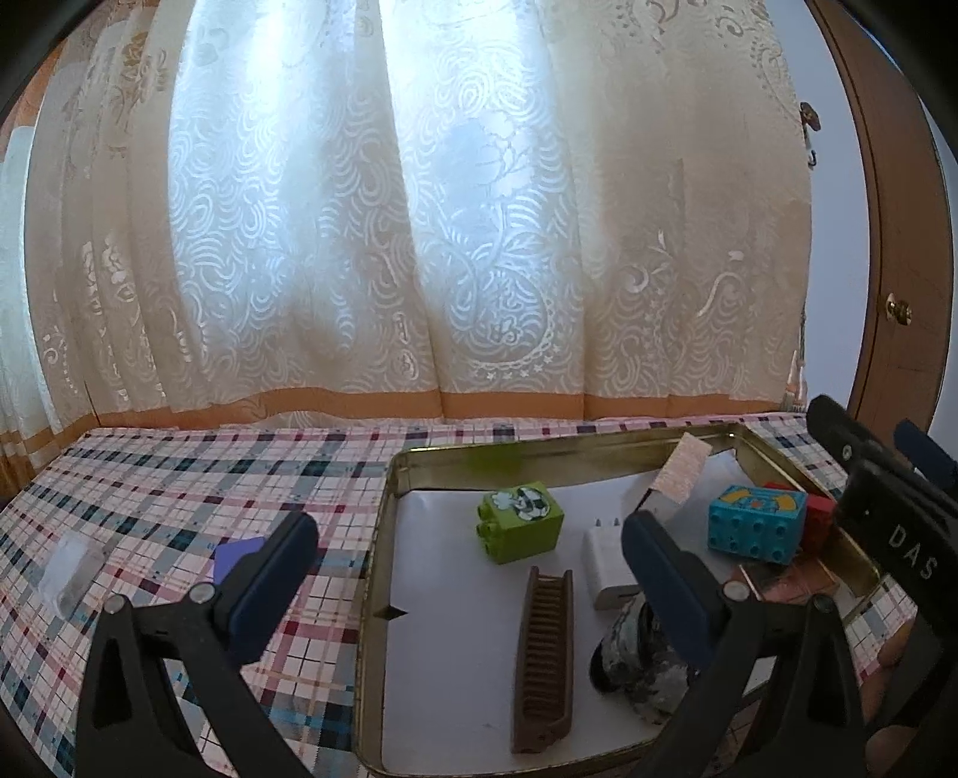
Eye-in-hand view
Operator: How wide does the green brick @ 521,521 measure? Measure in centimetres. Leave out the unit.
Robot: 5.2
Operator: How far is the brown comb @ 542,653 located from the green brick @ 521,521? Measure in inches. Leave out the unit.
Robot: 3.0
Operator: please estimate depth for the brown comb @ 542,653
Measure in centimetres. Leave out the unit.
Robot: 13.3
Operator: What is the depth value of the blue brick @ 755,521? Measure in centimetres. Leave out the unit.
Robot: 15.8
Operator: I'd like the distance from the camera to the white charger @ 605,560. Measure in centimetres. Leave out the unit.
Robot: 17.5
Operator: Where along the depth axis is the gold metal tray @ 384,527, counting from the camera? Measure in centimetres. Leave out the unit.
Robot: 18.6
